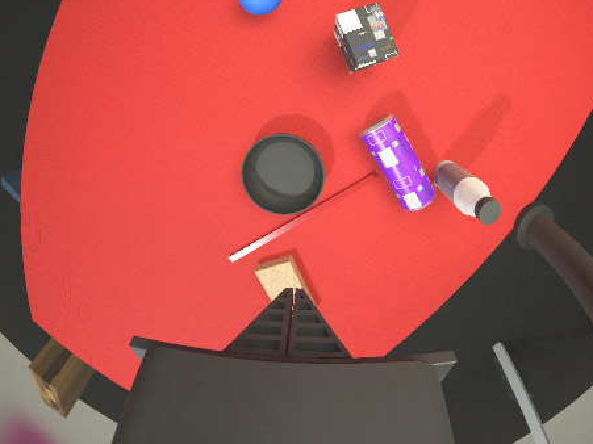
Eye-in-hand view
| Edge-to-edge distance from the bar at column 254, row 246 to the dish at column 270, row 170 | 16 millimeters |
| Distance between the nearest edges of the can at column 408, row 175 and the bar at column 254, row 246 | 18 millimeters |
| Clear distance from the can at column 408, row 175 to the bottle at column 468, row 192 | 8 millimeters |
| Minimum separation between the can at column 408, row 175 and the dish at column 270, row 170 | 60 millimeters |
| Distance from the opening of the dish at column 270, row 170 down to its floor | 27 millimeters |
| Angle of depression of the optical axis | 64 deg |
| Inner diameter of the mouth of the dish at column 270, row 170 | 113 millimeters |
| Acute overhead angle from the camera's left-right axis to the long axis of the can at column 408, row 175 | 55 deg |
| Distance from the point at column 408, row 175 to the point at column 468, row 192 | 85 millimeters |
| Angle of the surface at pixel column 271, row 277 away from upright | 90 deg |
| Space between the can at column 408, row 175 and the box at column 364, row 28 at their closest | 67 millimeters |
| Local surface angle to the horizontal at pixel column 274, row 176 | 0 deg |
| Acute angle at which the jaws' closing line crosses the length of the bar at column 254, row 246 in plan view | 34 deg |
